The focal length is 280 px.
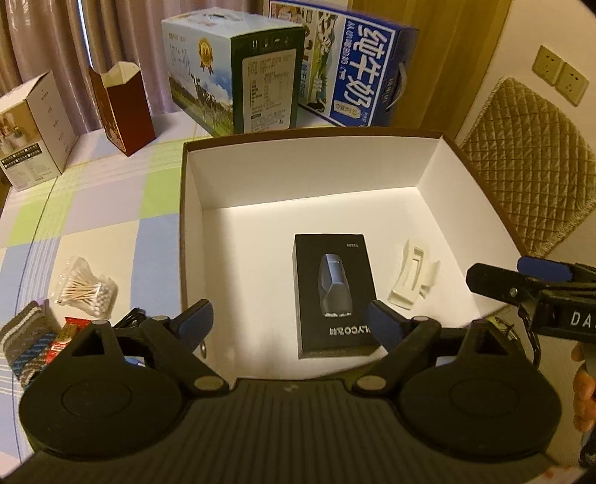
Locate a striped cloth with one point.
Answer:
[26,346]

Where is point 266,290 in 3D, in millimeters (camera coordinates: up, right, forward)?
(-61, -28, 312)

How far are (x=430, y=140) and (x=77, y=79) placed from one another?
1444mm

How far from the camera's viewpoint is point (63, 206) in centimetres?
35.4

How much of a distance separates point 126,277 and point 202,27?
1.202 ft

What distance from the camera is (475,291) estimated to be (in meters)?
0.143

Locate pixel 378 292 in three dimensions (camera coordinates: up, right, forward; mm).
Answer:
(-66, 105, 319)

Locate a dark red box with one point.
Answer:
(123, 108)

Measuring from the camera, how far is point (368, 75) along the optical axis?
15.22 inches

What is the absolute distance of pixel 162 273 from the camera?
314 mm

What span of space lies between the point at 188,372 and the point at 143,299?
276 mm

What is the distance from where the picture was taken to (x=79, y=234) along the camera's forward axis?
1.080ft

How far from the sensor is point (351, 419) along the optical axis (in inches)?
1.91

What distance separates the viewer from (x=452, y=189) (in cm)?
34.3

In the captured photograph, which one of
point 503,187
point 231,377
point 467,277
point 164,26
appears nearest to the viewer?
point 467,277

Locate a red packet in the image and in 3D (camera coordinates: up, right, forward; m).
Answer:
(65, 335), at (-0.111, -0.256, 0.223)

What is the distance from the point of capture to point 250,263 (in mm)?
331

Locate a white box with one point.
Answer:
(34,130)

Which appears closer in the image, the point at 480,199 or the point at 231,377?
the point at 231,377

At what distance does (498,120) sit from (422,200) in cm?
46.9

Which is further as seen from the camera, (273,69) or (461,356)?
(273,69)

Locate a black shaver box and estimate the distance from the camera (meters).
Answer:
(333, 294), 0.266 meters
